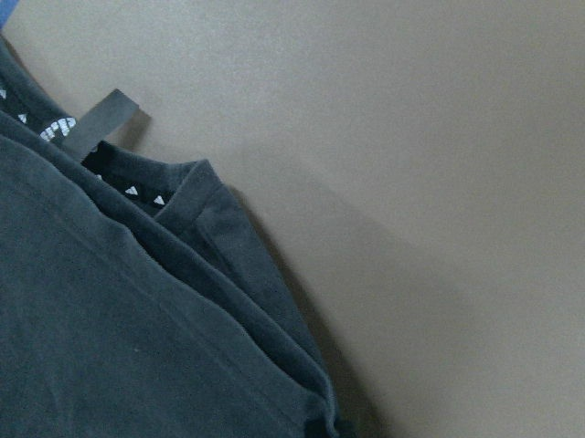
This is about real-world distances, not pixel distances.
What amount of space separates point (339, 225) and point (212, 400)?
0.099 m

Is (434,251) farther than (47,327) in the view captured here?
No

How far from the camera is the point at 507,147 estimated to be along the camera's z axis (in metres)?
0.195

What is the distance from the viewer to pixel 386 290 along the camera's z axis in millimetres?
202

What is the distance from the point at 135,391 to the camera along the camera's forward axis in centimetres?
20.6

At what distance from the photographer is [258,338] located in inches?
7.62

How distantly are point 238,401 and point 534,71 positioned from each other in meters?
0.200

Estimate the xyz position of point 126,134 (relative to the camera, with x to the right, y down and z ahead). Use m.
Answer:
(-0.090, -0.045, 0.227)

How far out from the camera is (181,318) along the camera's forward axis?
0.665ft

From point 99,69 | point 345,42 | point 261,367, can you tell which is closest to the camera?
point 261,367

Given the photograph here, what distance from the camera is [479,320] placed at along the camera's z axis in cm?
19.5

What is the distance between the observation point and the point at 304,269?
209 mm

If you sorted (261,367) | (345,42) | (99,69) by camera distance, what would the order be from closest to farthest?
(261,367)
(345,42)
(99,69)

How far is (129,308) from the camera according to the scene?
212 mm

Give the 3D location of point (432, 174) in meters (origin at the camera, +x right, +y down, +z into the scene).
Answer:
(0.066, -0.020, 0.200)

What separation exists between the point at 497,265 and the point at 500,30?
110 mm

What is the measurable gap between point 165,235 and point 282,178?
0.065 m

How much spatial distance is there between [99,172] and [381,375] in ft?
0.586

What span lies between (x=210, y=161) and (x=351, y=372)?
0.417 ft

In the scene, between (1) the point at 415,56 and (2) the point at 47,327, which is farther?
(2) the point at 47,327

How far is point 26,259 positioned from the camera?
8.91 inches

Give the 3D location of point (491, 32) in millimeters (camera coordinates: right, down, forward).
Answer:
(92, -87, 197)

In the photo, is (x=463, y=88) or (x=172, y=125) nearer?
(x=463, y=88)
